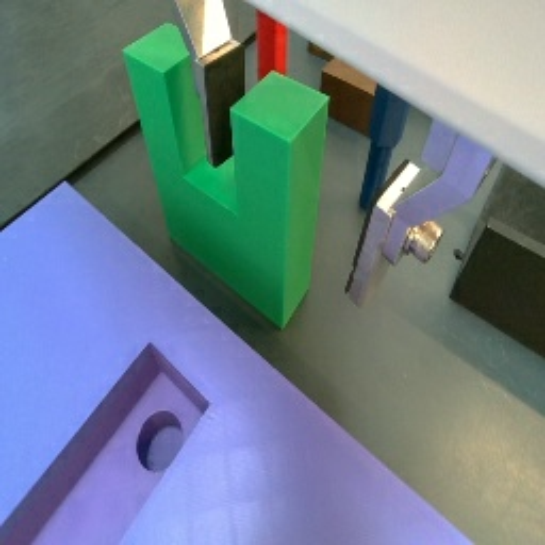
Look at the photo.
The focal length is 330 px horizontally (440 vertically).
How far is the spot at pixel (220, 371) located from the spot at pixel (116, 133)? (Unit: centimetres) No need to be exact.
23 centimeters
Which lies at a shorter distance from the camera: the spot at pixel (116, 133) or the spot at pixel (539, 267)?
the spot at pixel (539, 267)
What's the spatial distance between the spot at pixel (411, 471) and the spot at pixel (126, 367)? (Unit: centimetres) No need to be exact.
14 centimeters
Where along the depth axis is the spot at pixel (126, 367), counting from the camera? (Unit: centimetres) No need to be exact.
13 centimeters
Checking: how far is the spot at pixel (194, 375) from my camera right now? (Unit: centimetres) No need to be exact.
13 centimeters
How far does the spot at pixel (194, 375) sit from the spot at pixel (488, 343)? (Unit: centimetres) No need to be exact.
17 centimeters
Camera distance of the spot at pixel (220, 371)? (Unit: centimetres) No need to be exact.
13 centimeters
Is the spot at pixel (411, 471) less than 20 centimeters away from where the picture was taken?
yes
